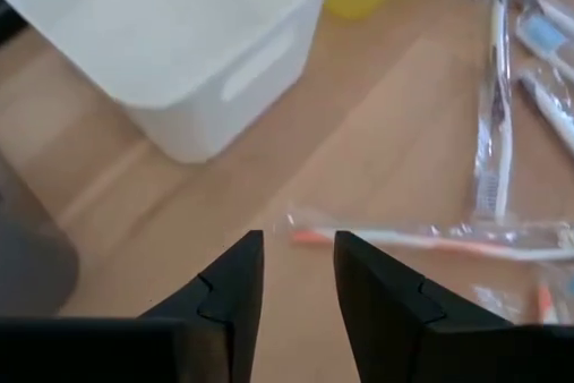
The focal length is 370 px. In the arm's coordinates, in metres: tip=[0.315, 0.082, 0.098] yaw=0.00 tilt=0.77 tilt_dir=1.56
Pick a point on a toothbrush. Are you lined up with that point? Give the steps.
Toothbrush: pixel (573, 138)
Going straight down, the gripper lands at: (281, 294)
Offset right in the image ≈ 0.185 m
Offset up in the image ≈ 0.089 m
Image right, in the arm's axes = (cos(yaw), sin(yaw)) = (cos(0.00), sin(0.00)) = (1.000, 0.000)
Image up, in the arm's axes = (-sin(yaw), cos(yaw)) = (0.000, 1.000)
Move = offset right × image right + offset up × image up = 0.185 × (1.000, 0.000) + 0.089 × (0.000, 1.000) = (0.185, 0.089) m
Target = tip + move = (0.315, 0.082) + (0.185, 0.089) = (0.500, 0.171) m
Distance to move = √(0.185² + 0.089²) = 0.205 m
Lined up (within 0.02 m)? 0.205 ≥ 0.02, so no
